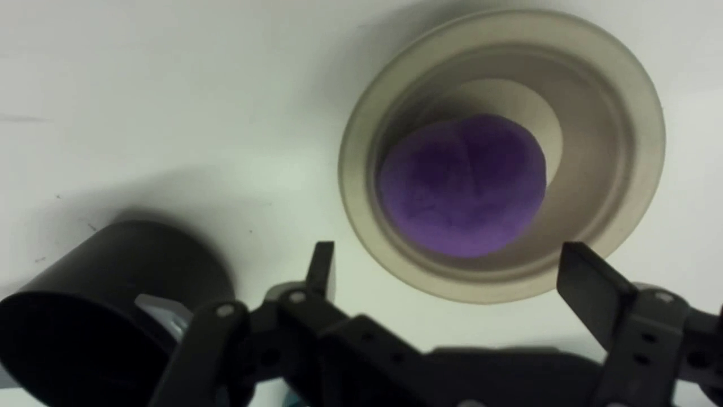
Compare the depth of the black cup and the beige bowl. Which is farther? The black cup is farther.
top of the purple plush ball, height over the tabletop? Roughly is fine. Its top is 81 millimetres up.
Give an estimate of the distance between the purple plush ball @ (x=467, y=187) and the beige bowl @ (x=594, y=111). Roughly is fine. Just about 93 millimetres.
